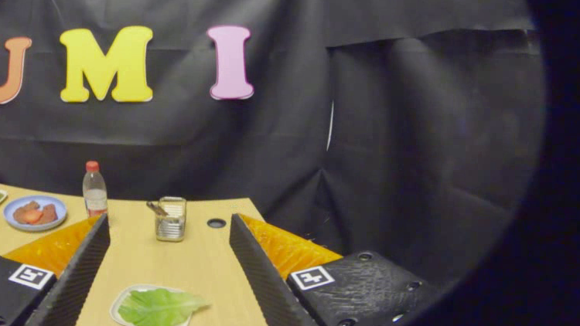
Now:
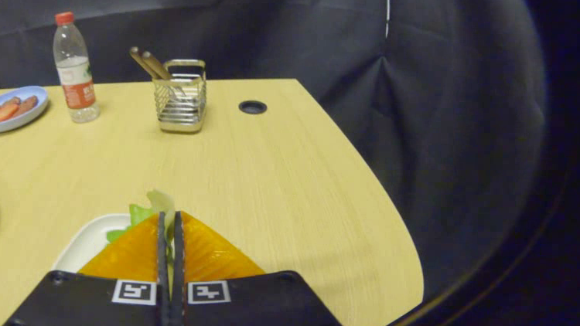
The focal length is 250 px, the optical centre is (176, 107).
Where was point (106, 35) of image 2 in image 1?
[105, 159]
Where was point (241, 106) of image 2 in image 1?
[208, 222]
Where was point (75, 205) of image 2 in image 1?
[115, 286]
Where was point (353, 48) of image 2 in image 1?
[299, 165]
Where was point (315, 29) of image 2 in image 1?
[268, 155]
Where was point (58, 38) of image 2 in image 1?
[87, 177]
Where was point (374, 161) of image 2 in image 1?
[319, 244]
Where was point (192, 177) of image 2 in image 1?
[182, 270]
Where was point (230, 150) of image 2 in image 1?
[202, 254]
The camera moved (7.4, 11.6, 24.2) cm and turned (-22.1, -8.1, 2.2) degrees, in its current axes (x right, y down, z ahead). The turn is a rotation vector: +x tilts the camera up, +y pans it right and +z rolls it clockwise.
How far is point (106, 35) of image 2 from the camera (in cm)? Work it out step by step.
Match in image 1: (105, 159)
Lens distortion: too large to triangulate
Estimated depth: about 70.8 cm
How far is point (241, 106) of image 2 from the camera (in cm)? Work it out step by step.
Match in image 1: (208, 222)
Lens distortion: too large to triangulate
Estimated depth: about 46.4 cm
